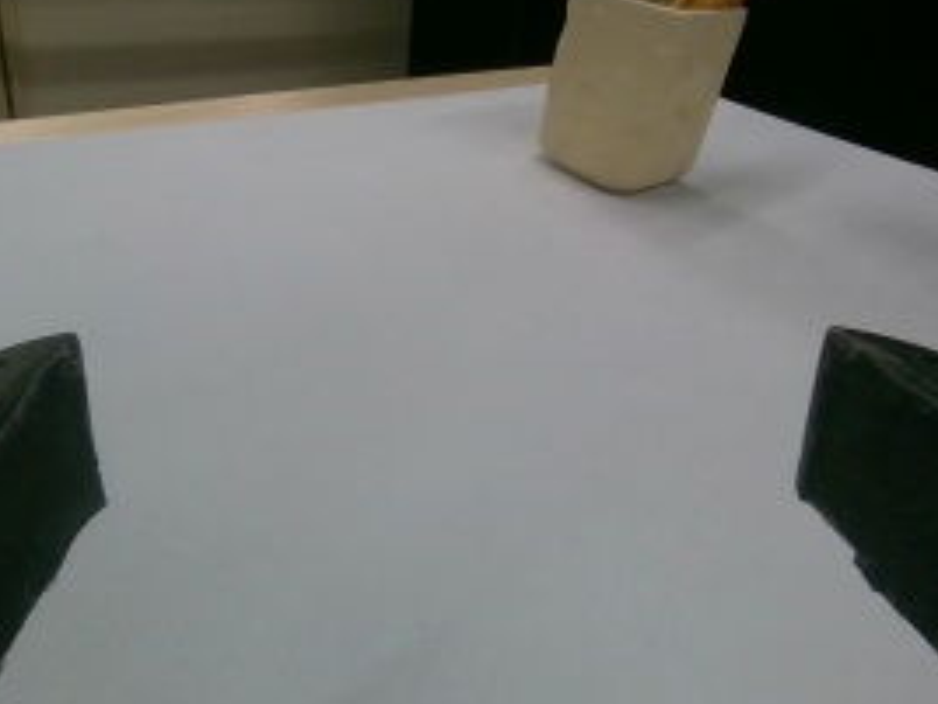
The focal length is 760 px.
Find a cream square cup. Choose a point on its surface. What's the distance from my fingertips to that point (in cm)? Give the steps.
Where the fingertips would meet: at (437, 363), depth ≈ 11.4 cm
Cream square cup: at (642, 61), depth ≈ 41.6 cm
Ahead = object depth - fingertip depth = 41.6 - 11.4 = 30.2 cm
Right of the fingertips ≈ 13.9 cm
Down from the fingertips ≈ -14.6 cm
Straight-line distance = √(ahead² + right² + down²) = √(30.2² + 13.9² + (-14.6)²) = 36.3 cm
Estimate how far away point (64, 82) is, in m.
1.486
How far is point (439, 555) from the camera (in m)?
0.216
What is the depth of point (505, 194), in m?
0.442
